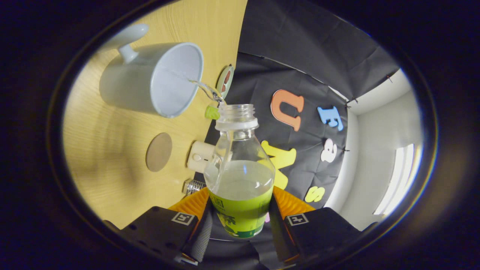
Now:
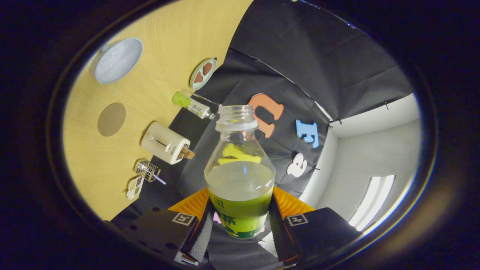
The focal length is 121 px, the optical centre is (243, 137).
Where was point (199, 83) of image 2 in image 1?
[223, 92]
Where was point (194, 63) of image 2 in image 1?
[217, 74]
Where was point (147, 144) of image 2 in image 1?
[194, 165]
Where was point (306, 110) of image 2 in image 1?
[323, 96]
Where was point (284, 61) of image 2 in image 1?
[290, 54]
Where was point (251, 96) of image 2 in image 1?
[272, 94]
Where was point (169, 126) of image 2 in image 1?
[205, 141]
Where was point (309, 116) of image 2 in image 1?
[327, 101]
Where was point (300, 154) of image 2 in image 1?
[329, 140]
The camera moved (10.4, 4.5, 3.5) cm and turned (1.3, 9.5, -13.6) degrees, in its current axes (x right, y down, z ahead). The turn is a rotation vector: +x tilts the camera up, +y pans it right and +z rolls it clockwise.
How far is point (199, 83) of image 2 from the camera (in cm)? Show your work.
Match in image 1: (223, 92)
Lens distortion: too large to triangulate
Depth ≈ 61.0 cm
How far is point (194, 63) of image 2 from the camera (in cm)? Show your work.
Match in image 1: (217, 74)
Lens distortion: too large to triangulate
Depth ≈ 42.3 cm
